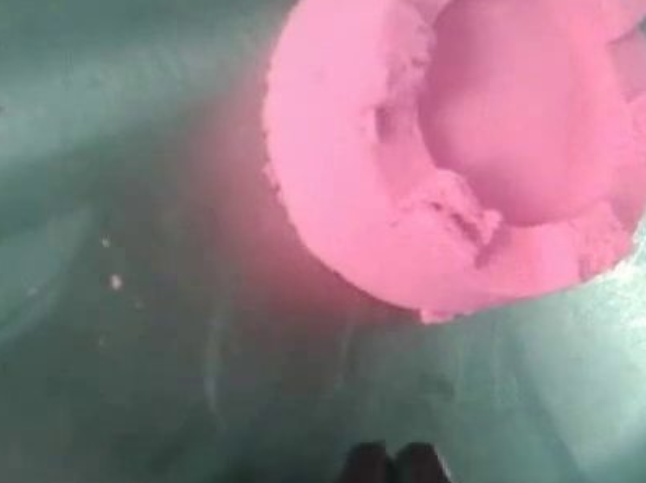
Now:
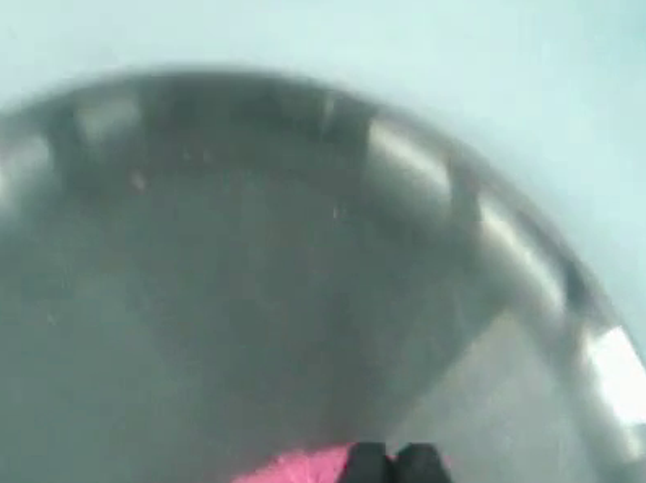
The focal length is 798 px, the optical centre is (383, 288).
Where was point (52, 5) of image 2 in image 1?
out of view
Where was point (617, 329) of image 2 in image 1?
out of view
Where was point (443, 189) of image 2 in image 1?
out of view
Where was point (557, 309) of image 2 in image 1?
out of view
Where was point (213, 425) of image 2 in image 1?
out of view
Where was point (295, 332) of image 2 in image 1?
out of view
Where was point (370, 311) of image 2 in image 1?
out of view
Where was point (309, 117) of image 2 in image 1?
out of view
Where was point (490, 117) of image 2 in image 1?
out of view
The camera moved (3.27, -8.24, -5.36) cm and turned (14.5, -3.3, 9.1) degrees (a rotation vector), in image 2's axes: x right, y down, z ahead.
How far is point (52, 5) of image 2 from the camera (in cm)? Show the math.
Same point in image 1: out of view, so can't triangulate
Depth by eye ≈ 23.9 cm
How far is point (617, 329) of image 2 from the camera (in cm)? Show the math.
Same point in image 1: out of view, so can't triangulate
Depth by eye ≈ 27.3 cm
